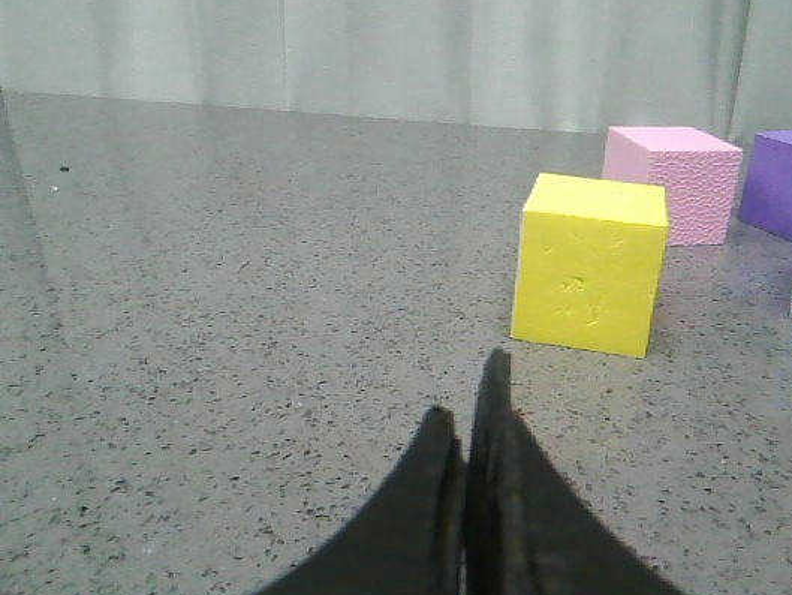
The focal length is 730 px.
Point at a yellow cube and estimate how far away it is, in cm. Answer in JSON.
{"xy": [593, 231], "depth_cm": 30.6}
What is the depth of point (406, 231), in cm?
45.5
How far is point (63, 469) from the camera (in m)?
0.237
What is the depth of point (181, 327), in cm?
32.6
